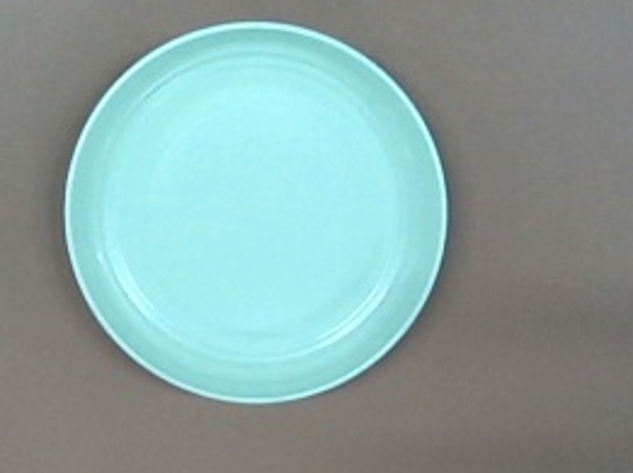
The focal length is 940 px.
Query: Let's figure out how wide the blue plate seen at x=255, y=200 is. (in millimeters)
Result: 197 mm.
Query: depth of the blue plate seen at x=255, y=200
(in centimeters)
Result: 50.5 cm.
